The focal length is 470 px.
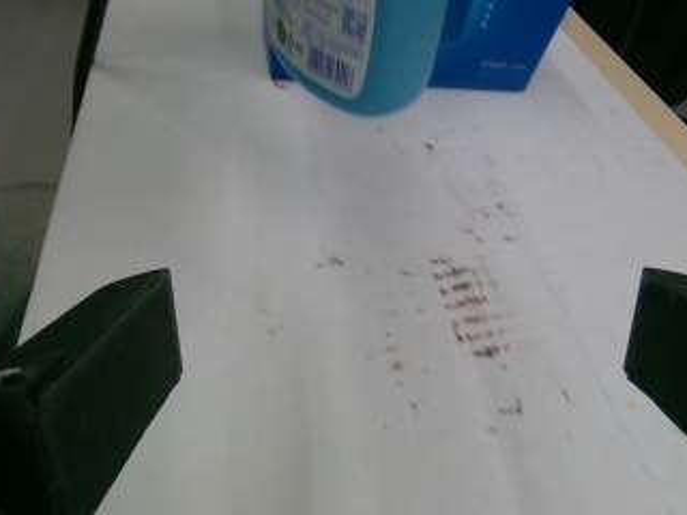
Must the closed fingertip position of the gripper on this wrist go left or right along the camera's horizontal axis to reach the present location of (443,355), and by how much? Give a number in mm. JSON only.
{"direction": "right", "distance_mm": 42}

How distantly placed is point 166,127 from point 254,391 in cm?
21.2

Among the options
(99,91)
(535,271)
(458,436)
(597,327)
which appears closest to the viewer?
(458,436)

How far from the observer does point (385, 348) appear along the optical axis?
25.3 centimetres

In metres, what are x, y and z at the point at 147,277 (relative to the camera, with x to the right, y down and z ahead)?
(-0.037, 0.004, 0.090)

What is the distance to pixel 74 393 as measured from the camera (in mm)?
62

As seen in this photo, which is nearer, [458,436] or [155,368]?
[155,368]

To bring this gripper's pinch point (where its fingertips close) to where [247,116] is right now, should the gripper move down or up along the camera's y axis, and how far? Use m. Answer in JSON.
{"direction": "up", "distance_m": 0.114}

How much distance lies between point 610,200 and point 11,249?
48.5 centimetres

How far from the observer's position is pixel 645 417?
9.76 inches

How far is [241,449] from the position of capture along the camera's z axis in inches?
8.36

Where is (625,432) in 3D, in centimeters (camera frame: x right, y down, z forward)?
(15.0, 9.3, 24.1)

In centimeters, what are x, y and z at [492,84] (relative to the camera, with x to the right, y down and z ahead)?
(14.1, -16.3, 43.2)

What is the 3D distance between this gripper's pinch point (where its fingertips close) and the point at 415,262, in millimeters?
184

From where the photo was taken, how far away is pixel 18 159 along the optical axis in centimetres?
121.1

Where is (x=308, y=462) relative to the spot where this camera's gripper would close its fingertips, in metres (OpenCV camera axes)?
(-0.029, 0.087, 0.100)

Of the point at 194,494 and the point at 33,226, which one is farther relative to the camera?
the point at 33,226

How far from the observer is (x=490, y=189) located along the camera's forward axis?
34.7 centimetres

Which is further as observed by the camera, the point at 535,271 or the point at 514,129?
the point at 514,129

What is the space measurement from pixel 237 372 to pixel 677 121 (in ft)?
1.634

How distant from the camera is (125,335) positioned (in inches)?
2.95

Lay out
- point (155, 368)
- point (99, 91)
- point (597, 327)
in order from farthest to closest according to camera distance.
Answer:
point (99, 91) → point (597, 327) → point (155, 368)

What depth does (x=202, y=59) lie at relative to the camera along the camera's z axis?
1.317 feet

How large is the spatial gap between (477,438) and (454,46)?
31.9 centimetres

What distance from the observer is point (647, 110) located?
468 millimetres

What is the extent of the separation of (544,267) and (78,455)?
0.297 metres
